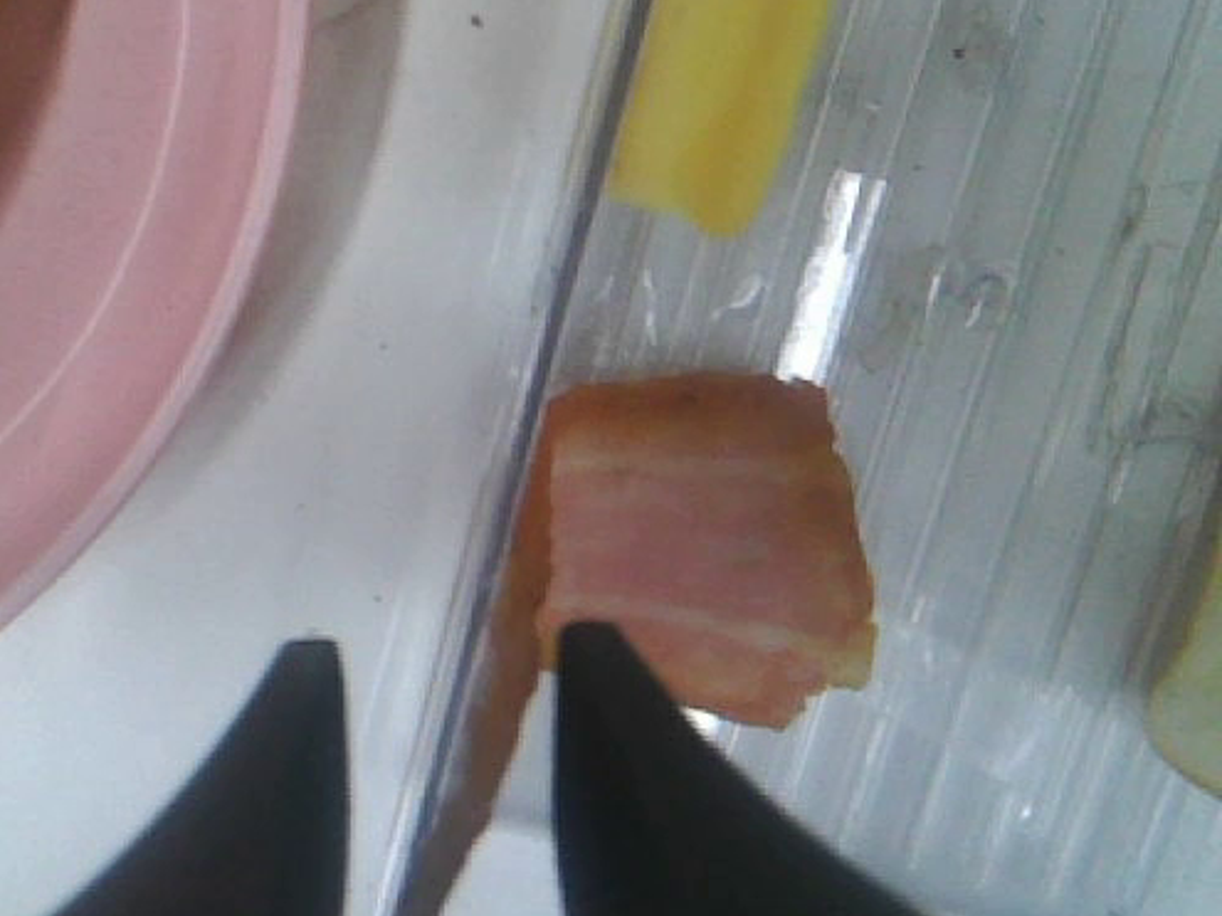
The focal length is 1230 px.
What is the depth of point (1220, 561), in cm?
17.4
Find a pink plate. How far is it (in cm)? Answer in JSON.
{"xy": [95, 220], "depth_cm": 16.3}
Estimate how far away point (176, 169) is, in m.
0.156
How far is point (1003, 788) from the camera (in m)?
0.191
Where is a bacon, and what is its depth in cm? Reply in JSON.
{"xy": [687, 519], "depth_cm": 16.9}
